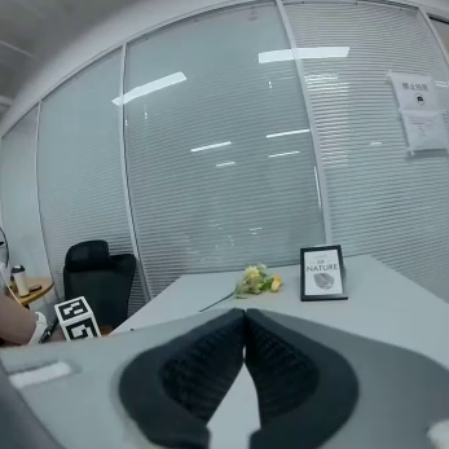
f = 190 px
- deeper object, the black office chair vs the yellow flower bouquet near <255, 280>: the black office chair
